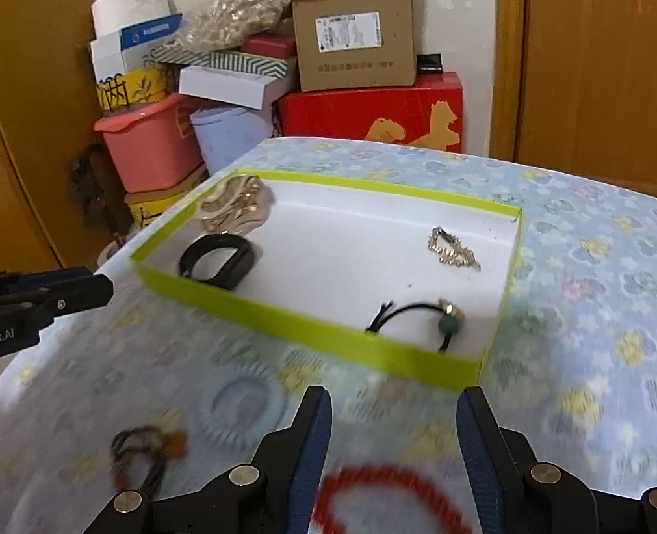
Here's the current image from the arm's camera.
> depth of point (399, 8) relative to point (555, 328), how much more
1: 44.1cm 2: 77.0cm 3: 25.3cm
1
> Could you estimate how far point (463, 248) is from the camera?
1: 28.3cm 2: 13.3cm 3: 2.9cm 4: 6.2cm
1
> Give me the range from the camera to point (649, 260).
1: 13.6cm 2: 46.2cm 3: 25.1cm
3
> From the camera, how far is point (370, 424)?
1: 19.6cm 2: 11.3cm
1
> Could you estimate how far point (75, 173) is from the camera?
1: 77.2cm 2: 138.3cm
1
